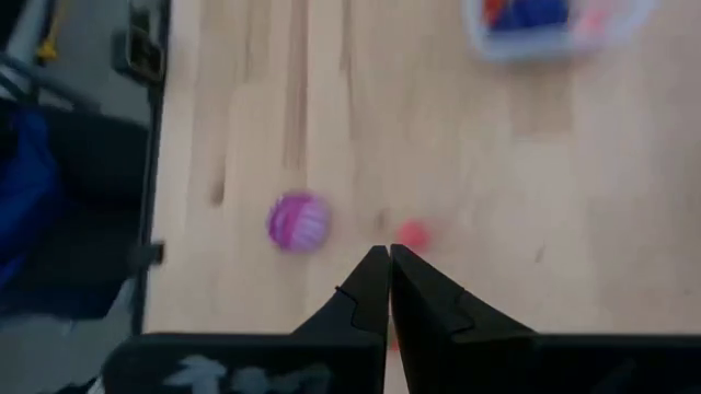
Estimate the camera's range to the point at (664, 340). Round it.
approx. 3 centimetres
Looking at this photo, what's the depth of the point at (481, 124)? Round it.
approx. 30 centimetres
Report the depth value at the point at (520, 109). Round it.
approx. 30 centimetres
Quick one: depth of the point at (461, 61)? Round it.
approx. 32 centimetres
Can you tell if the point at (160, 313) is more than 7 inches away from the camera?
yes
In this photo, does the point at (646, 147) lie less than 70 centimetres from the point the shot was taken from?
yes
